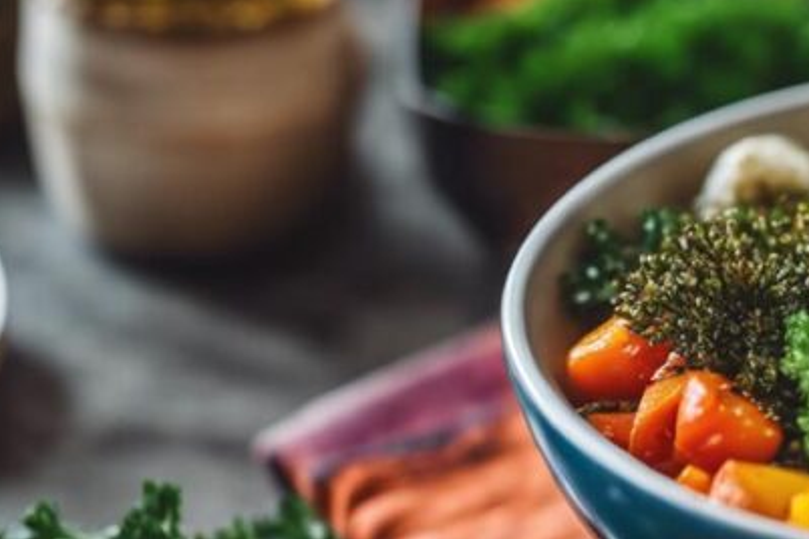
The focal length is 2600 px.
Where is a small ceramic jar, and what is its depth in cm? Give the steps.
Location: (184, 105)
Edges: (23, 97), (349, 113)
Size in the image = sqrt((349 - 23)^2 + (113 - 97)^2) = 326 px
True size ≈ 8.2 cm
Depth = focal length * true size / size in the image = 2600 * 8.2 / 326 = 65.4 cm
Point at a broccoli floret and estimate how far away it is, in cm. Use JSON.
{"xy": [765, 278], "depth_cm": 48.1}
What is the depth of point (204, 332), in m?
0.649
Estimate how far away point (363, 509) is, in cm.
56.0
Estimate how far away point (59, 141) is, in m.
0.661
